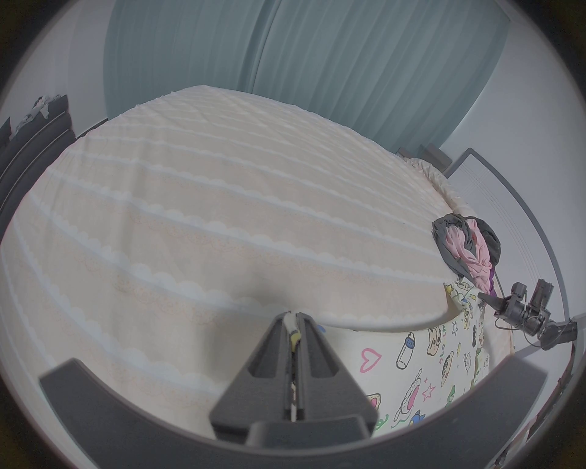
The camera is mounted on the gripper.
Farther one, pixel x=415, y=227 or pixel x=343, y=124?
pixel x=343, y=124
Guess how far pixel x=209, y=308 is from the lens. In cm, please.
12.7cm
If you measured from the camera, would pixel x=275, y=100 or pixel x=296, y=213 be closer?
pixel x=296, y=213
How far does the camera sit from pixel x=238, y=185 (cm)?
23.0cm
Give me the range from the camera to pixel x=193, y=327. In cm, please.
11.2cm
